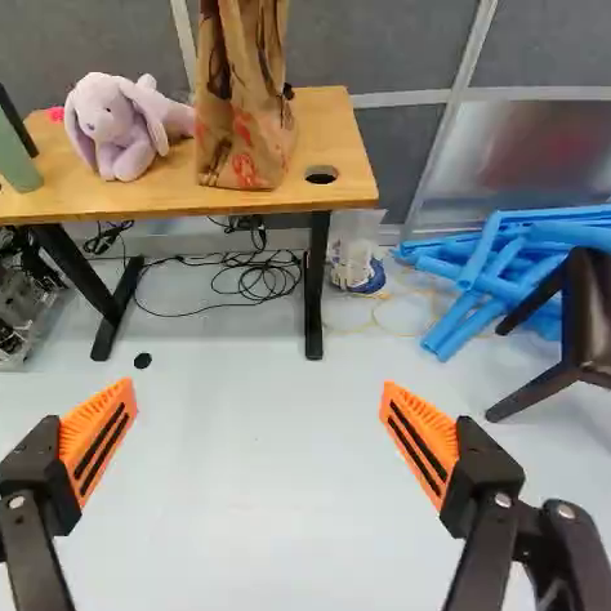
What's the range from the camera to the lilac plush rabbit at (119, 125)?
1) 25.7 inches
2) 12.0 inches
1) 25.7 inches

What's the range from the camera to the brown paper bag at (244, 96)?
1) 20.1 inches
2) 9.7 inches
1) 20.1 inches

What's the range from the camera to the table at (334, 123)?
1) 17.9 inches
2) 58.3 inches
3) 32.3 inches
3) 32.3 inches

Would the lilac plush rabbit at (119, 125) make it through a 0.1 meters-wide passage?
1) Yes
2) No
2) No

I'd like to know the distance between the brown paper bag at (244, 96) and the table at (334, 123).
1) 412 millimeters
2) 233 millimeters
1) 412 millimeters

